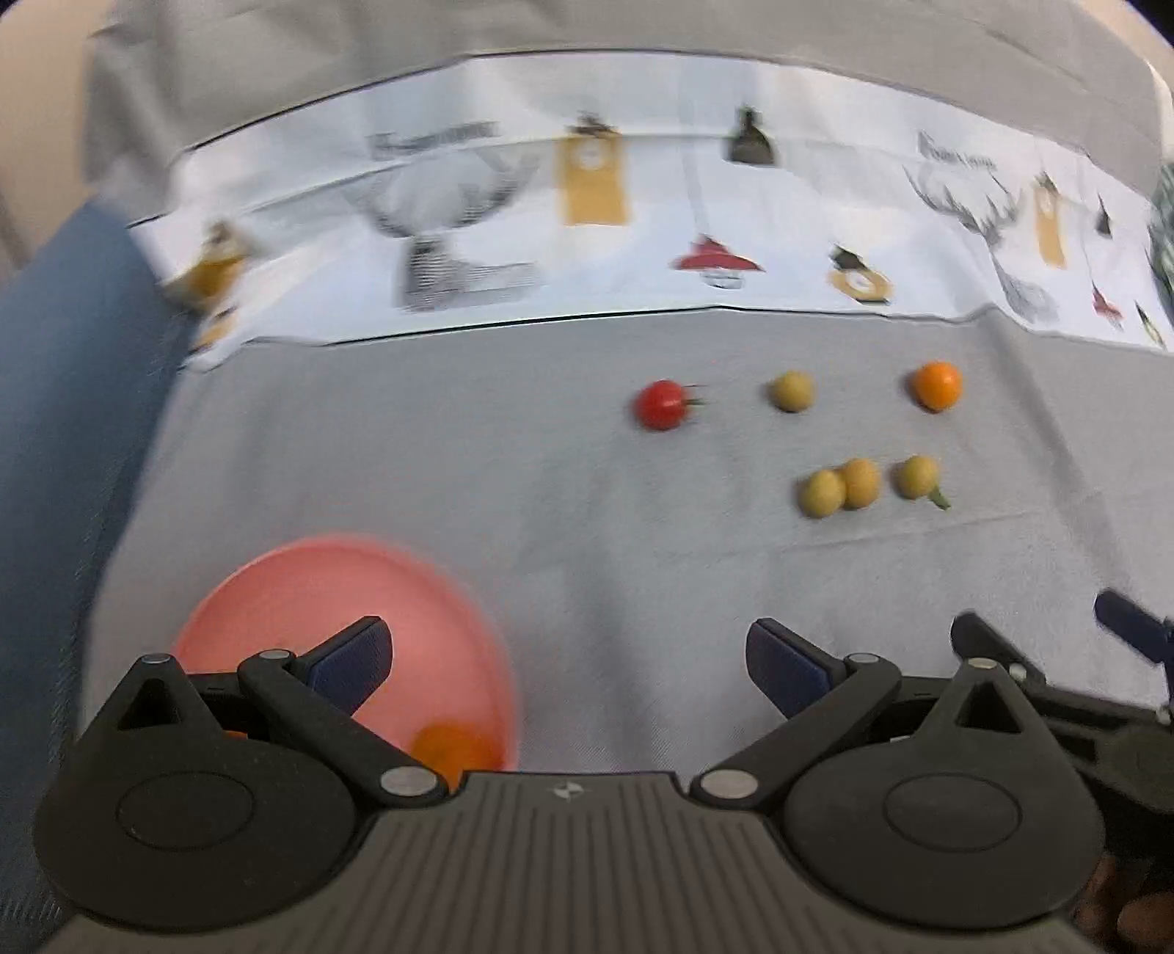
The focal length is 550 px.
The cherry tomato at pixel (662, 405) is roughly 35 millimetres across.
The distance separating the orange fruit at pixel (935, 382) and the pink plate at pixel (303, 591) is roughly 449 millimetres.
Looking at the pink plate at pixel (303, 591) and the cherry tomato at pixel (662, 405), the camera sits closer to the pink plate.
